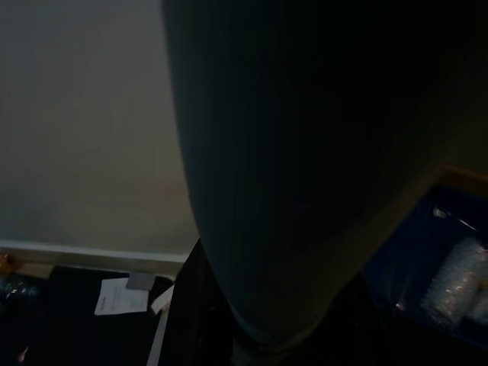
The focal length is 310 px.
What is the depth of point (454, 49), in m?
0.041
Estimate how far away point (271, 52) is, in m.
0.042
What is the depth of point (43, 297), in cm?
83.3
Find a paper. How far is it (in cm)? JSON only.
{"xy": [116, 300], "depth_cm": 81.6}
